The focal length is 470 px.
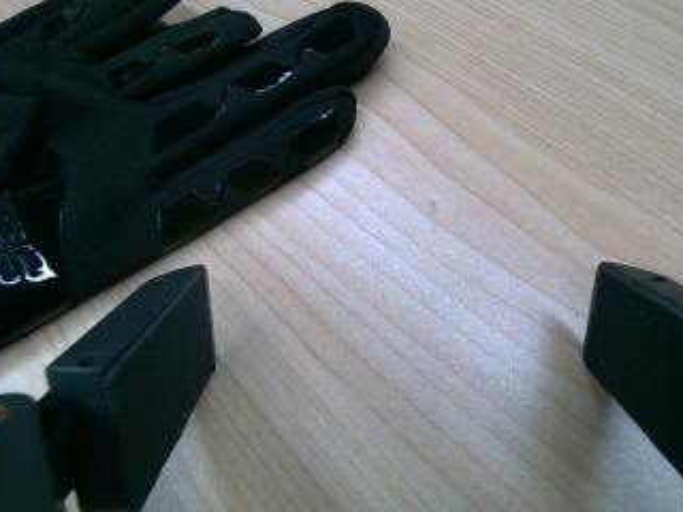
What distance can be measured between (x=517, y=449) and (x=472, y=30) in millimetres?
131

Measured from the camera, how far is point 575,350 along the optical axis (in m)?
0.102

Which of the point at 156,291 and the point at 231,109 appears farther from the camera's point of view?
the point at 231,109

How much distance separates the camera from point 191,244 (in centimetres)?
11.8

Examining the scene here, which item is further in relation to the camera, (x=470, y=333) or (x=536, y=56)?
(x=536, y=56)

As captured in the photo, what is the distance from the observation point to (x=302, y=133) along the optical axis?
12.3 cm

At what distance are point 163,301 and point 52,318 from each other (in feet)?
0.168

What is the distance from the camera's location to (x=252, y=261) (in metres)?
0.115

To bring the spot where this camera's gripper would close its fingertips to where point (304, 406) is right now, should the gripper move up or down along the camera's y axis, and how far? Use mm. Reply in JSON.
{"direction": "down", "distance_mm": 25}

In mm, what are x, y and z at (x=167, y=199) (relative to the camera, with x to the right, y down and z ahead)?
(-41, -14, 112)

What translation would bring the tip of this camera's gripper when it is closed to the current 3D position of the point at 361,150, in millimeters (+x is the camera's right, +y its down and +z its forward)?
(-7, -36, 19)

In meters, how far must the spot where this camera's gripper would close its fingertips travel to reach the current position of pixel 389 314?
0.009

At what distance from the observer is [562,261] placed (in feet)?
0.368

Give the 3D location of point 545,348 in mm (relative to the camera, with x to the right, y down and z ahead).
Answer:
(46, 21, 102)

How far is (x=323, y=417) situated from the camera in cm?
9.7

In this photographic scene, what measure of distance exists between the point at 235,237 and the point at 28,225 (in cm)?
4.5

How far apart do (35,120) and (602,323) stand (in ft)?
0.454

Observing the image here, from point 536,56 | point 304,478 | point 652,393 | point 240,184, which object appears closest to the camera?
point 652,393

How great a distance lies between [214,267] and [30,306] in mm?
39

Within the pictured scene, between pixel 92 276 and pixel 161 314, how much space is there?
45 mm

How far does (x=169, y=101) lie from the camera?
4.80 inches

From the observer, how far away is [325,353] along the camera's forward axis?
0.339 ft

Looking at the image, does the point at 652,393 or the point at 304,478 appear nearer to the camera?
the point at 652,393

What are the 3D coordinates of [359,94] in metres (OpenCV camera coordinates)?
(0.006, -0.049, 0.141)

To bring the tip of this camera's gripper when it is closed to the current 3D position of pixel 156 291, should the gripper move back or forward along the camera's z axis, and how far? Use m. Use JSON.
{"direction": "back", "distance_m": 0.032}

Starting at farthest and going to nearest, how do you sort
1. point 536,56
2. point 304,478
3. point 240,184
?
1. point 536,56
2. point 240,184
3. point 304,478

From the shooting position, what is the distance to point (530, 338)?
0.103m
